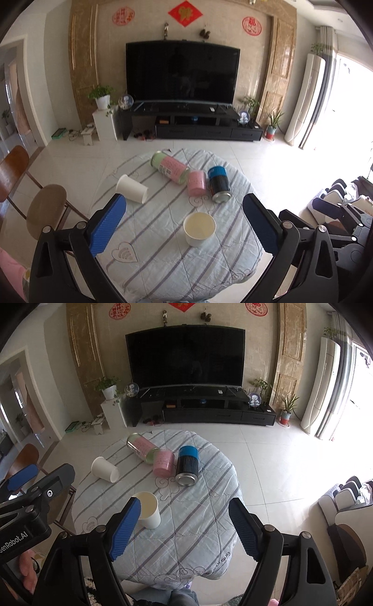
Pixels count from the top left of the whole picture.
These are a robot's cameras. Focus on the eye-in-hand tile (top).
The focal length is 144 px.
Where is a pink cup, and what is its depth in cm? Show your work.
Position in the image: (197, 182)
Edges: (194, 169), (198, 197)
Span in pixels = √((198 − 194)² + (197 − 169)²) = 28 px
Physical span ≈ 9.0 cm
Depth = focal length × physical span / span in pixels = 144 × 9.0 / 28 = 46.3 cm
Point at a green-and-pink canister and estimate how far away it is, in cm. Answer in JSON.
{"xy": [170, 166], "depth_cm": 46.6}
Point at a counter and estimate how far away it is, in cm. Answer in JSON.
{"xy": [233, 261], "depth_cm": 27.8}
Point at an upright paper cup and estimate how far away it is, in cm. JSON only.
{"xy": [199, 229], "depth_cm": 28.3}
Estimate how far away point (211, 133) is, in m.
1.904
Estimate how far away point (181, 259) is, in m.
0.288
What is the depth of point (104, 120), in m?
1.648
